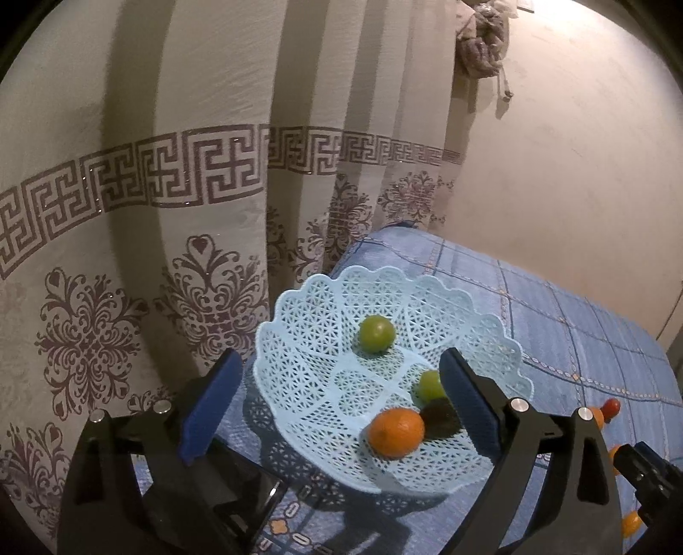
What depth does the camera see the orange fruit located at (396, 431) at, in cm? It's roughly 14.5 cm from the lens.
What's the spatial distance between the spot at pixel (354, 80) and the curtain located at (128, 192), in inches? ~13.0 in
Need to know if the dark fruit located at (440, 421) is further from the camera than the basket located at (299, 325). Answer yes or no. No.
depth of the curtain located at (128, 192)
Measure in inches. Estimated at 5.6 in.
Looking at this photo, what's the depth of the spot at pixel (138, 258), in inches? Estimated at 6.7 in.
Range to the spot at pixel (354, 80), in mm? It's roughly 303 mm from the lens.
